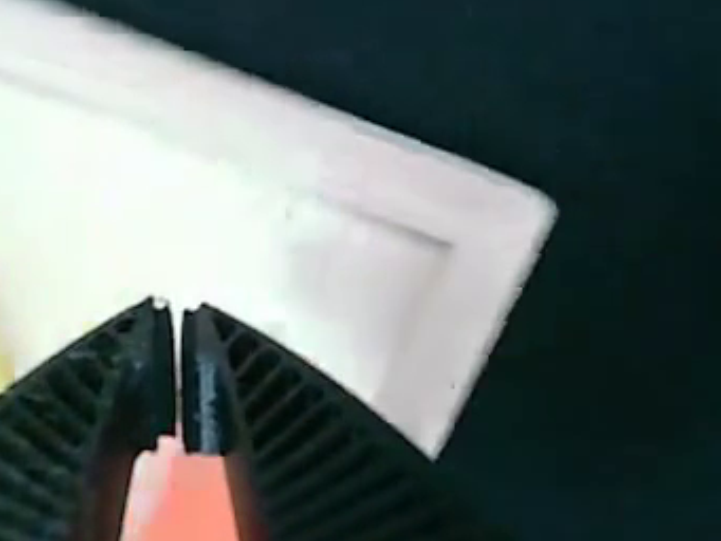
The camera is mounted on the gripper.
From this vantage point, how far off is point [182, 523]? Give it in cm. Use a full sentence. Point [182, 523] sits 16 centimeters from the camera.
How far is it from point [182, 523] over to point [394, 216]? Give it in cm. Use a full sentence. Point [394, 216] lies at a distance from point [182, 523] of about 6 centimeters.
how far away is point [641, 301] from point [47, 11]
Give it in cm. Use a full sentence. Measured in 3D, the distance from point [47, 11] to point [641, 301] is 10 centimeters.
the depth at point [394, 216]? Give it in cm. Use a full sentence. From where the picture was taken, point [394, 216] is about 15 centimeters away.
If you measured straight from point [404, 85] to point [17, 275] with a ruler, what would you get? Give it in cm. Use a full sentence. The estimated distance from point [17, 275] to point [404, 85] is 7 centimeters.
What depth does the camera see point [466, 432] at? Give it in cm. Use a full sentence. Point [466, 432] lies at roughly 16 centimeters from the camera.
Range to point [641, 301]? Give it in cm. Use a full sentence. Point [641, 301] has a depth from the camera of 16 centimeters.
